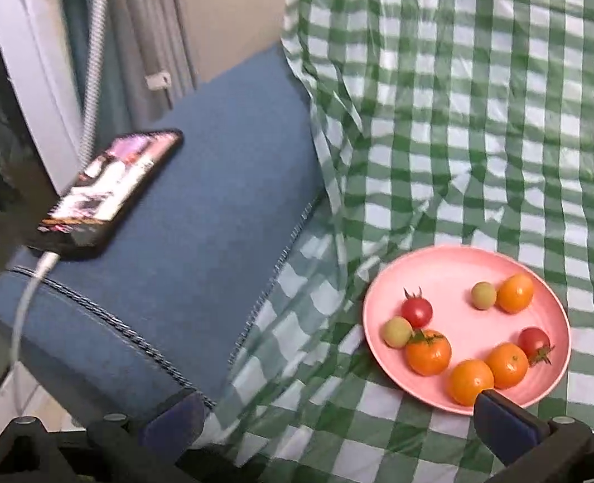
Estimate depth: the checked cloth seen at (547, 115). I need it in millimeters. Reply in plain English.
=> The range from the camera to the checked cloth seen at (547, 115) is 543 mm.
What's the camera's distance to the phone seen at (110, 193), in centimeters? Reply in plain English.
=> From the viewpoint of this photo, the phone seen at (110, 193) is 29.2 cm away.
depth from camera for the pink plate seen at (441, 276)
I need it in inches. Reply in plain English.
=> The pink plate seen at (441, 276) lies at roughly 16.1 in from the camera.
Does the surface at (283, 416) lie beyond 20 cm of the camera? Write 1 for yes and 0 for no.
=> 1
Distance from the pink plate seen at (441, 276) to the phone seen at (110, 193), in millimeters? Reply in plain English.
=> Measured point to point, the phone seen at (110, 193) and the pink plate seen at (441, 276) are 321 mm apart.
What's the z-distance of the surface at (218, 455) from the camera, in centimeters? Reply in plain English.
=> The camera is separated from the surface at (218, 455) by 27.6 cm.
